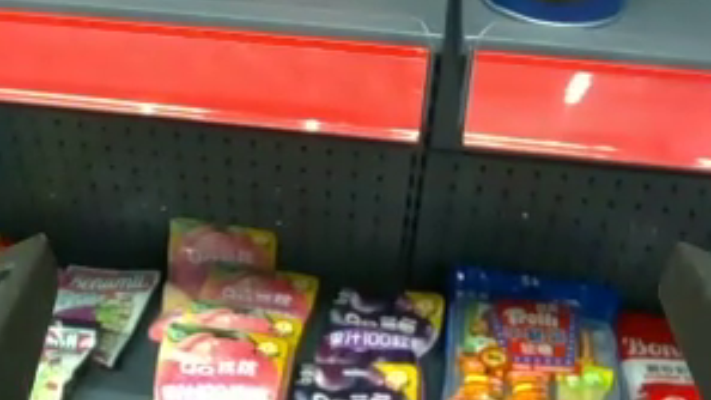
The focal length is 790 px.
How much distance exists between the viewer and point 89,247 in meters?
0.817

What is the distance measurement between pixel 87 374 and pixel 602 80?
53.3 cm

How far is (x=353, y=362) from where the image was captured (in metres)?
0.696

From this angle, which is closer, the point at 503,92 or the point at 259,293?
the point at 503,92

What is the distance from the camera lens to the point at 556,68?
0.327 meters

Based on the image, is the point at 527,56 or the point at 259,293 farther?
the point at 259,293

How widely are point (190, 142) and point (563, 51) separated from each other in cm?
46.5

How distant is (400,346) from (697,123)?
0.428m

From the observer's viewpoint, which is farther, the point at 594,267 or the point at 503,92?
the point at 594,267

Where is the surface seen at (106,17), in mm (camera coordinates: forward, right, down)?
(340, -106, -77)

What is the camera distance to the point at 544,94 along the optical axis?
0.330 meters

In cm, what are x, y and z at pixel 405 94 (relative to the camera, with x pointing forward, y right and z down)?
(33.4, 2.1, -4.2)

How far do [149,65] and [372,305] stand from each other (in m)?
0.450

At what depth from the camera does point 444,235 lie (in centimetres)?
76.9

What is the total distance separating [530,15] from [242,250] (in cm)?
48.6

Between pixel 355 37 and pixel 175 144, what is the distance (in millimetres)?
434

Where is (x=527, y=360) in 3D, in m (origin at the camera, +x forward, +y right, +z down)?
(0.686, 0.153, 0.143)

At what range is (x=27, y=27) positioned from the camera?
1.135 ft

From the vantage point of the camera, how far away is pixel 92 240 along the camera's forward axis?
81.2cm

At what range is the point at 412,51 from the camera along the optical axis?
33.1 centimetres

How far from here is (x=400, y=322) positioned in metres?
0.733
